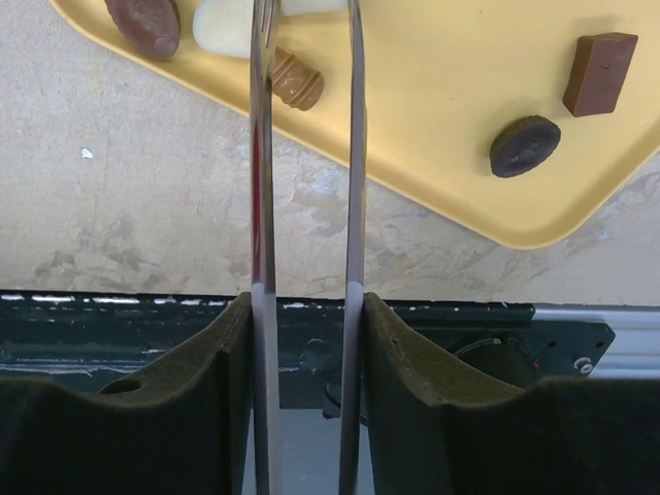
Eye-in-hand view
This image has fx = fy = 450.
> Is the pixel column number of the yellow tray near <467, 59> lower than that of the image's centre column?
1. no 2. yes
1
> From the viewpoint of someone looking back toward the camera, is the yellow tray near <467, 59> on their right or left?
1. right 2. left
2
